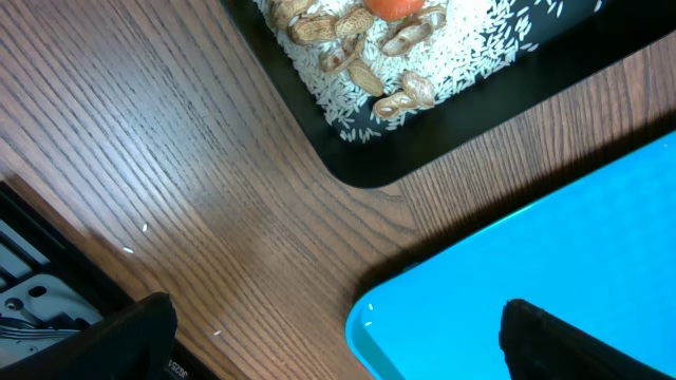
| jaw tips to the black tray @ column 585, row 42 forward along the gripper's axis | 12 centimeters |
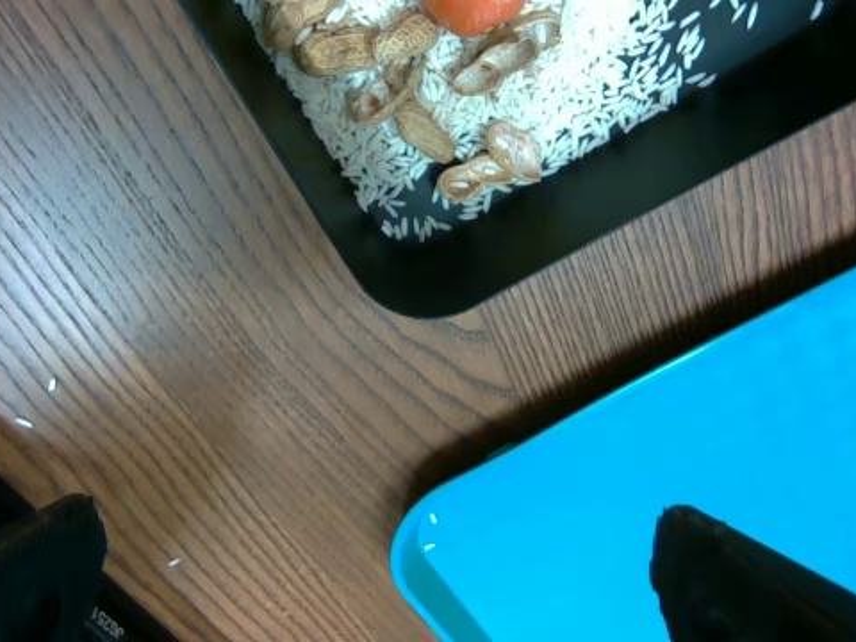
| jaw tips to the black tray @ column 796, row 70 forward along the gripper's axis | 12 centimeters |
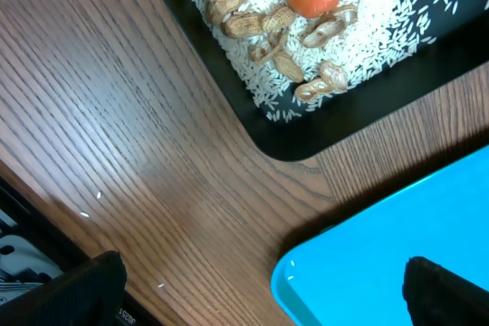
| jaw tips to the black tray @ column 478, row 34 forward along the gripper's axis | 12 centimeters |
